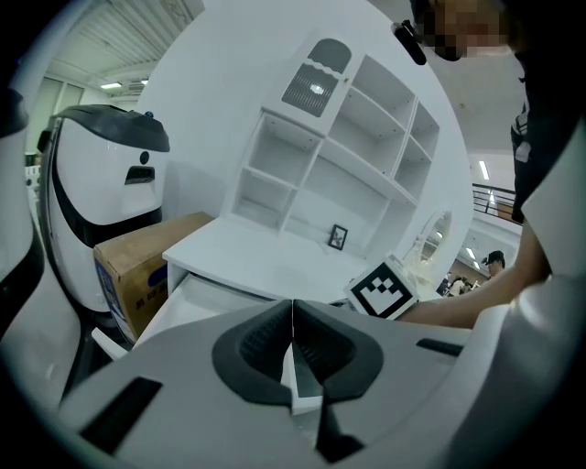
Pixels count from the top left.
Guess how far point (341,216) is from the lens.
Roughly 94.6 centimetres
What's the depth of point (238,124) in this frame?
Roughly 69.0 centimetres
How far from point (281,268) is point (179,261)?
Roughly 29.6 centimetres
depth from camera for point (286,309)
Roughly 9.8 centimetres
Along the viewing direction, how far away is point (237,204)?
Roughly 75.9 centimetres
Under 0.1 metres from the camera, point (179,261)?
No
